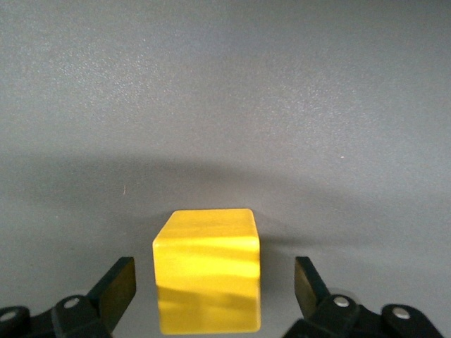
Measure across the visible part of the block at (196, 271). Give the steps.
True size ≈ 4.8 cm
Edges: (155, 273), (259, 270)
Apparent size = √((259 − 155)² + (273 − 270)²) = 104 px
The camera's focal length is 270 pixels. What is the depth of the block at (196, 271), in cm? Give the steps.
Depth = focal length × true size / apparent size = 270 × 4.8 / 104 = 12.5 cm
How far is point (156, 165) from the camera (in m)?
0.173
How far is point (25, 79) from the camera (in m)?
0.166
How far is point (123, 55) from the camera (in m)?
0.164
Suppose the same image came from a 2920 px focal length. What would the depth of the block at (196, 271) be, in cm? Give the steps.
Depth = focal length × true size / apparent size = 2920 × 4.8 / 104 = 134.8 cm
